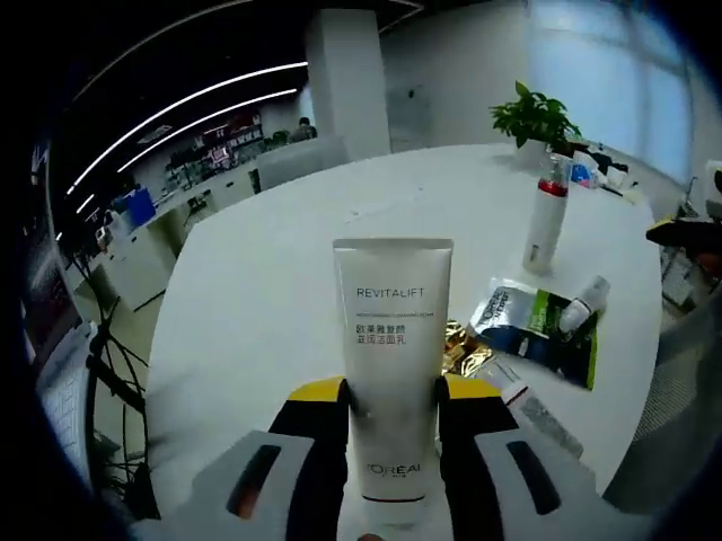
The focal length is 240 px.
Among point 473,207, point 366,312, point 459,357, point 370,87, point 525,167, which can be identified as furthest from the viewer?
point 370,87

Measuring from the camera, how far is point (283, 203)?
65.0cm

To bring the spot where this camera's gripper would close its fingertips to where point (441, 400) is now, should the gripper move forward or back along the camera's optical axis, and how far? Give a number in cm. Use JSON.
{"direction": "back", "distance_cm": 3.6}

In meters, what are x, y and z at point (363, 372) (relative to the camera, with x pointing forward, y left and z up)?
(0.100, 0.009, -0.042)

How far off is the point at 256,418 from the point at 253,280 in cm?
24.4

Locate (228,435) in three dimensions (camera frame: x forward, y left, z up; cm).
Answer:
(15.8, 15.4, -15.7)

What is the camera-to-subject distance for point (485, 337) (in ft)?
0.736

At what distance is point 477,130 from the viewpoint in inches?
83.14

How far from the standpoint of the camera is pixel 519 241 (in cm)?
36.1

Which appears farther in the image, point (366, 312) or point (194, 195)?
point (194, 195)

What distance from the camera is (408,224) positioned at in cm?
44.0

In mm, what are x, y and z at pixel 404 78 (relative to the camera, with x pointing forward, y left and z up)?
(2379, -269, 2672)

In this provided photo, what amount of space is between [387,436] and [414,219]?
41.0cm

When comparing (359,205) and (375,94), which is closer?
(359,205)

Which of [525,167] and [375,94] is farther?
[375,94]

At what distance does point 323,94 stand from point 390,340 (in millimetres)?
2912

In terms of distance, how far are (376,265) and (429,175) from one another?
0.697 metres

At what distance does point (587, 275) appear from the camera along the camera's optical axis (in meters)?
0.273

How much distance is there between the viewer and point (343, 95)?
2010mm

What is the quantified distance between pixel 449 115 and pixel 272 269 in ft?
9.311

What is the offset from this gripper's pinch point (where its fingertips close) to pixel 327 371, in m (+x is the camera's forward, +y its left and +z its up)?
(0.096, 0.054, -0.044)

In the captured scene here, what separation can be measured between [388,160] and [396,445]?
1023 mm

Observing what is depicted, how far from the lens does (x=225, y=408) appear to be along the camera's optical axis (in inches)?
7.15

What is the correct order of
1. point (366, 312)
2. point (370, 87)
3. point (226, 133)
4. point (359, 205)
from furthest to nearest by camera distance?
point (226, 133)
point (370, 87)
point (359, 205)
point (366, 312)

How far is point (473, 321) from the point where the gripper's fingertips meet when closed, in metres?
0.157

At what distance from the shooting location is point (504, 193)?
541mm

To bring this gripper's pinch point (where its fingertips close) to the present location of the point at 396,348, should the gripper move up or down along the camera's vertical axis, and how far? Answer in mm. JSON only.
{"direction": "up", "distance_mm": 20}
